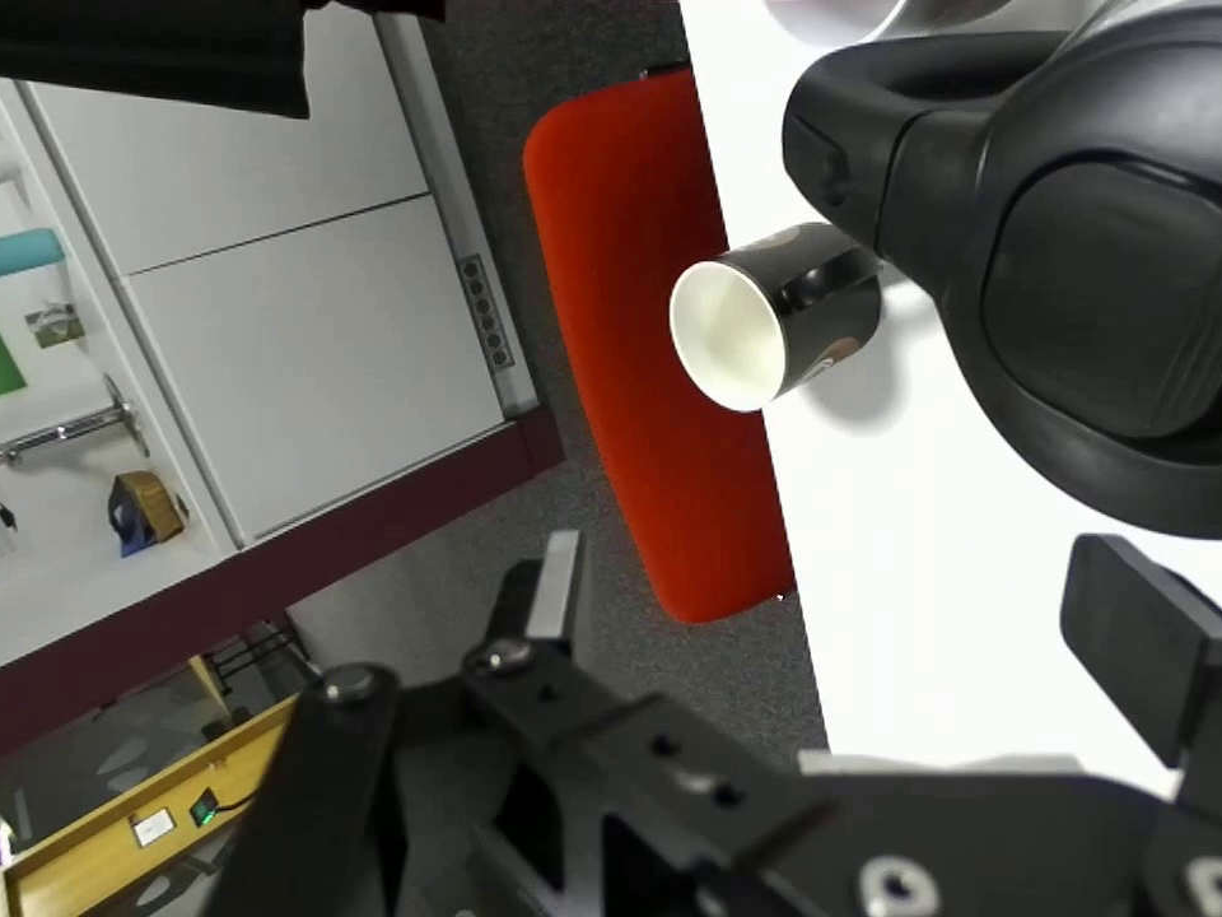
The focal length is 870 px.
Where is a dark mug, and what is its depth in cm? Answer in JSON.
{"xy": [803, 305], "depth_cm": 45.9}
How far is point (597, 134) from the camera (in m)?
0.657
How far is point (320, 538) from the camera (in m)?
2.003
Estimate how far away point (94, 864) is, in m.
4.241
